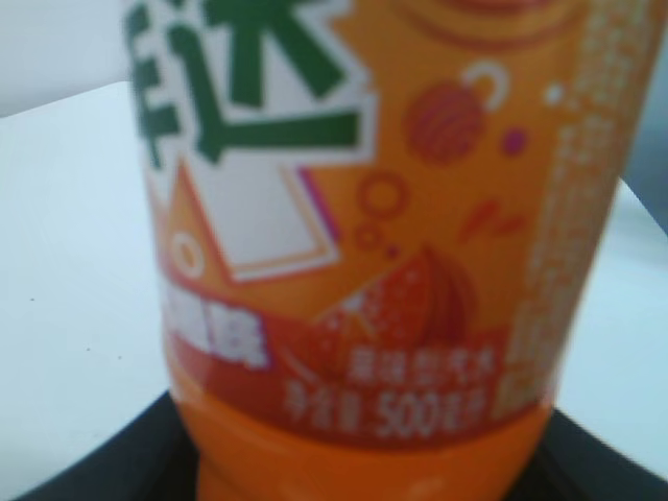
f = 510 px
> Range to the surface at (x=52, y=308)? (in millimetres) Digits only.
332
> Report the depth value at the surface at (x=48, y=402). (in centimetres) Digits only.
27.2
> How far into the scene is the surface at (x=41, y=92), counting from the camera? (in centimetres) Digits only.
59.9
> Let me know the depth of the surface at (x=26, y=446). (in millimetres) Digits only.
250
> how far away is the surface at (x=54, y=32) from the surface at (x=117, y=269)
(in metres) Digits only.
0.370
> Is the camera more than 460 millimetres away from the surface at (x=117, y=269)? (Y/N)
N
